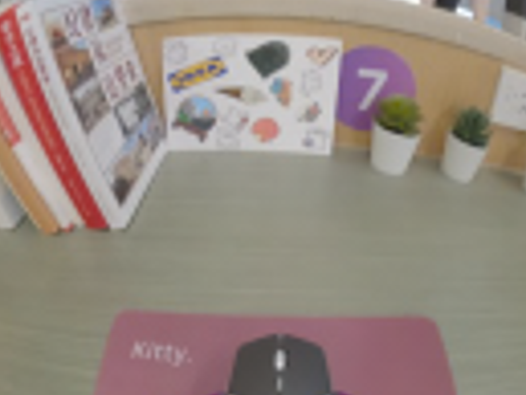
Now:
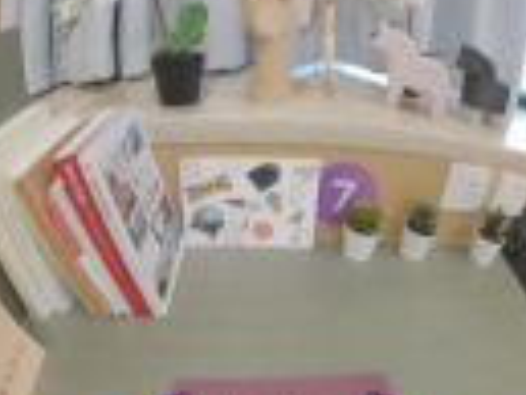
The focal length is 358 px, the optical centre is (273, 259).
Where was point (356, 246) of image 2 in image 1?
[388, 153]
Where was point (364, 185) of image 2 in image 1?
[398, 78]
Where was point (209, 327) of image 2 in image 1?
[182, 243]
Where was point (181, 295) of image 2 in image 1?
[150, 204]
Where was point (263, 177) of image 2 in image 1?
[266, 59]
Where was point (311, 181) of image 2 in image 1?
[330, 66]
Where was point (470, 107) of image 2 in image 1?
[517, 16]
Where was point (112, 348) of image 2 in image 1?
[51, 270]
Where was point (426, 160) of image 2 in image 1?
[473, 57]
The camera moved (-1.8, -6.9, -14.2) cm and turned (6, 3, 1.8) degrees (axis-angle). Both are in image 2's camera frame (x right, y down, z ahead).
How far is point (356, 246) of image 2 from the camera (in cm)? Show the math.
Match in image 1: (388, 153)
Lens distortion: too large to triangulate
Estimated depth ≈ 56.4 cm
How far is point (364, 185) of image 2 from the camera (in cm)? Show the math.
Match in image 1: (398, 78)
Lens distortion: too large to triangulate
Estimated depth ≈ 55.8 cm
